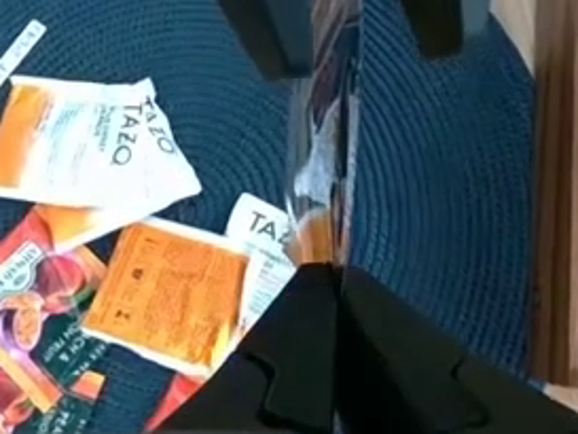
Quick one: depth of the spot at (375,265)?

33.4 cm

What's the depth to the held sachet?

11.5 cm

